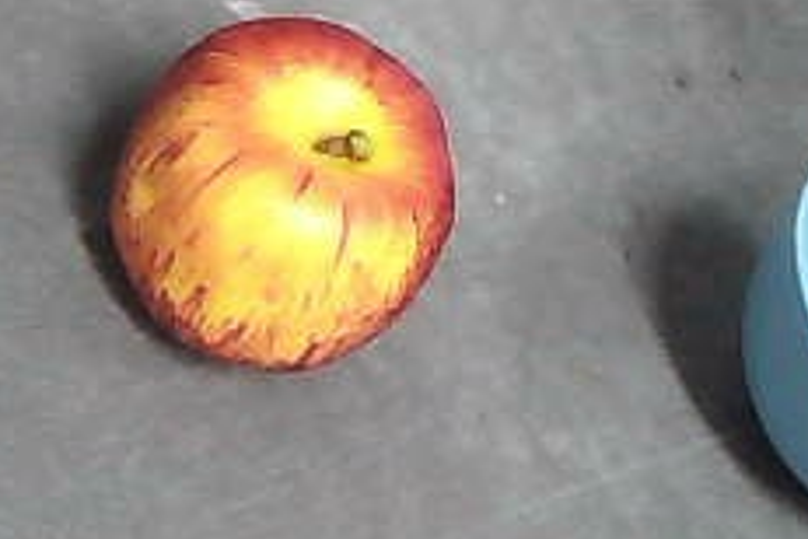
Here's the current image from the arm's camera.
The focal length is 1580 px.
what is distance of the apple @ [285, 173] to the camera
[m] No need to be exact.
0.33 meters
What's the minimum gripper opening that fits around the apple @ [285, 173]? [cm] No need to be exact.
7 centimeters
